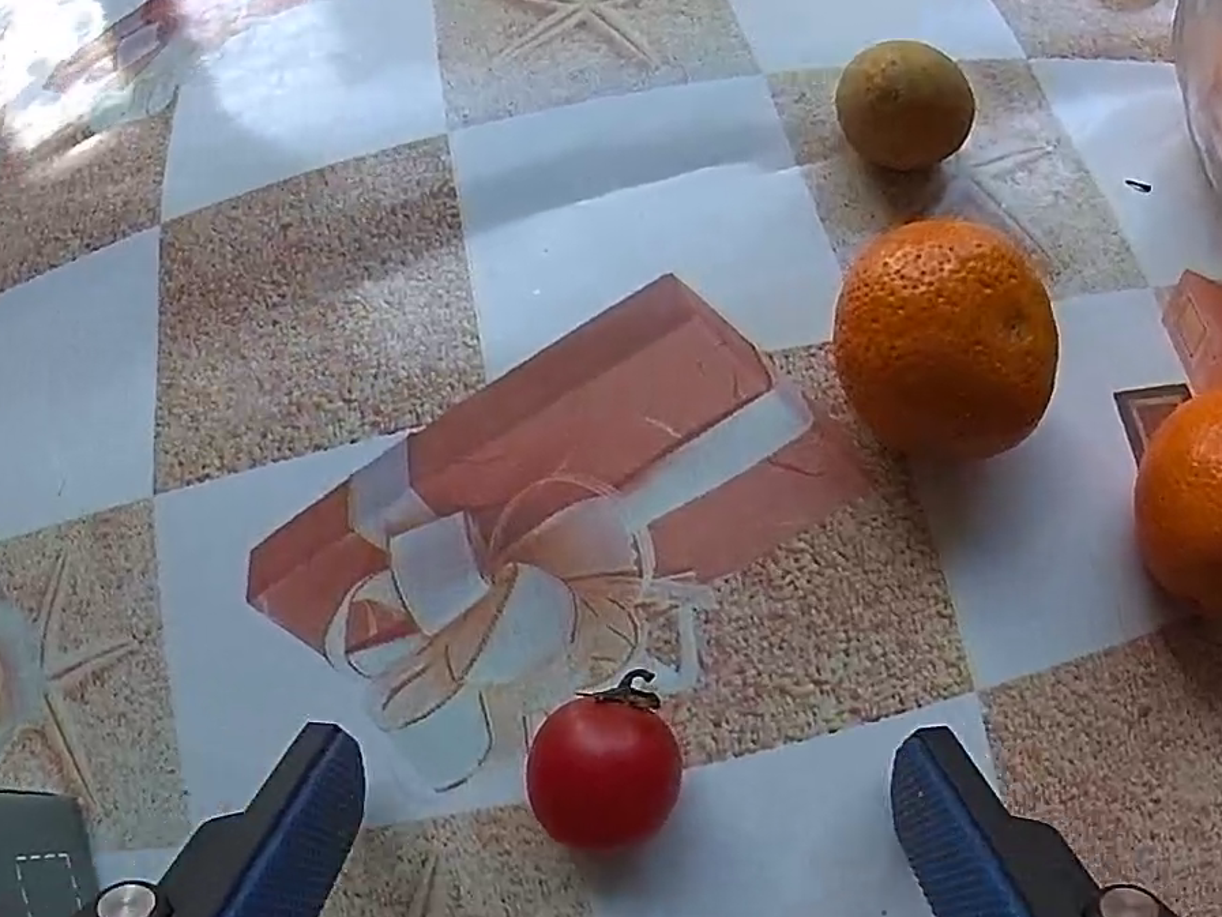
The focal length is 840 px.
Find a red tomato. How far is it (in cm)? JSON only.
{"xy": [605, 770], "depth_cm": 10.6}
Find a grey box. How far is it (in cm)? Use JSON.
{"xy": [3, 849], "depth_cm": 9.8}
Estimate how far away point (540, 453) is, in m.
0.137
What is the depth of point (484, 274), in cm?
14.7
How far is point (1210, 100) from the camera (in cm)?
12.2
